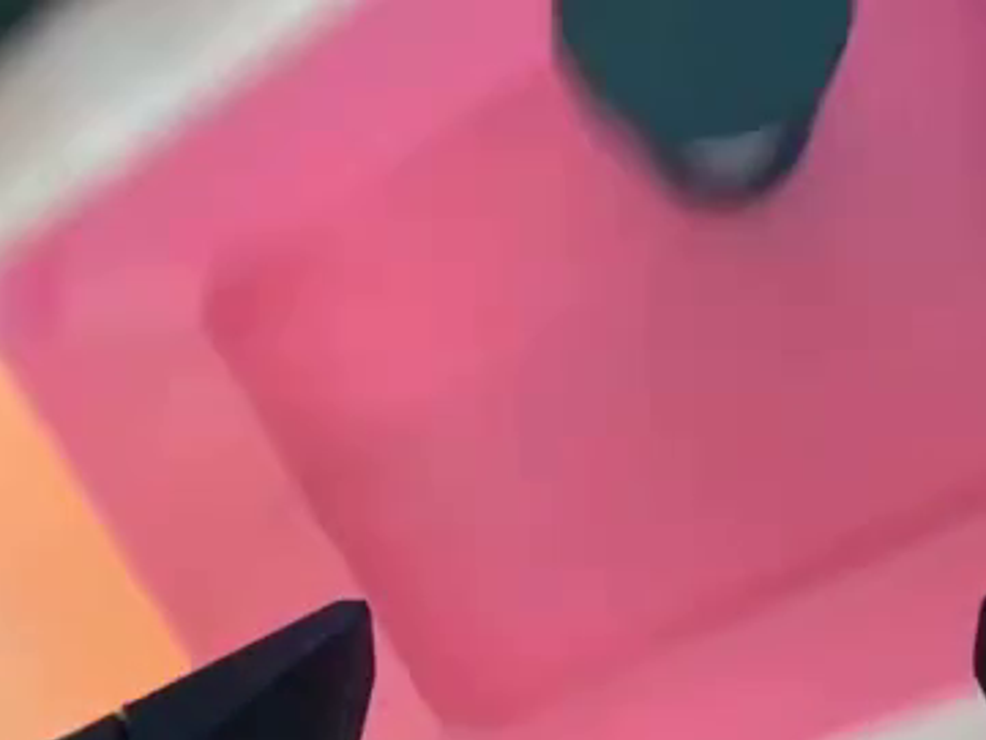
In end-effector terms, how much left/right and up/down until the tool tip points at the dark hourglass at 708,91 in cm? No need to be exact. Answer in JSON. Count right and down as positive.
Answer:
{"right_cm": 1, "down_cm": -6}
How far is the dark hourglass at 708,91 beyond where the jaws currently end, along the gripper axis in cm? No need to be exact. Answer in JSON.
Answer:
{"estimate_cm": 5}
